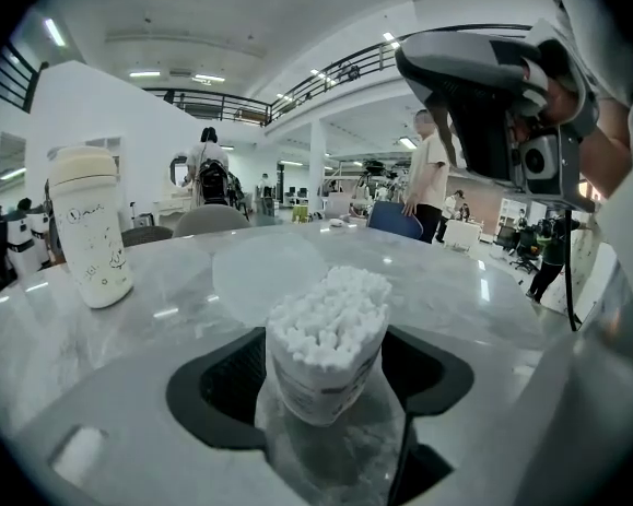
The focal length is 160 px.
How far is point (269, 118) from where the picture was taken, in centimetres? 430.3 cm.
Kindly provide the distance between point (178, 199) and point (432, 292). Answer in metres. 3.395 m.
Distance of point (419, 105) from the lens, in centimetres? 183.9 cm.
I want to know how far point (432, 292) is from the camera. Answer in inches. 8.5 in.
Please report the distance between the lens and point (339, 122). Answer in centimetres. 326.2 cm.
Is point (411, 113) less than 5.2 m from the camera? Yep.
